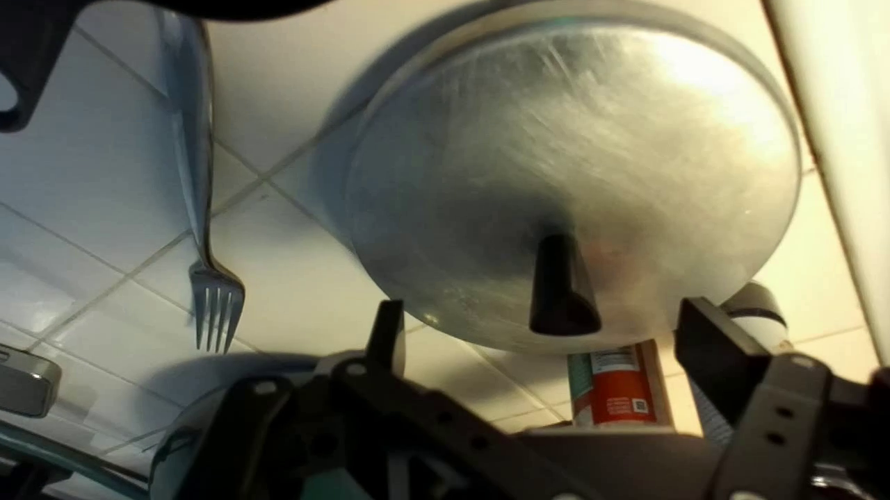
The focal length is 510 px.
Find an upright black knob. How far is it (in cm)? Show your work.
Location: (564, 291)
Endpoints: (565, 234), (565, 336)
Span in the image = 336 − 234 = 102 px
Actual span ≈ 3.4 cm
Depth = focal length × actual span ÷ span in the image = 510 × 3.4 ÷ 102 = 17.0 cm
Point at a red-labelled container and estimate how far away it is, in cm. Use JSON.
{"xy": [621, 393], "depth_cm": 23.1}
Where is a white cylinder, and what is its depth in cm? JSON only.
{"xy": [759, 322], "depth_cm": 21.3}
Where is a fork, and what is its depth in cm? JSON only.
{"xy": [203, 208], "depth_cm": 20.6}
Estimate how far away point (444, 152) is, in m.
0.16
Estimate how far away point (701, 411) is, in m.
0.21
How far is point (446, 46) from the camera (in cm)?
14.3
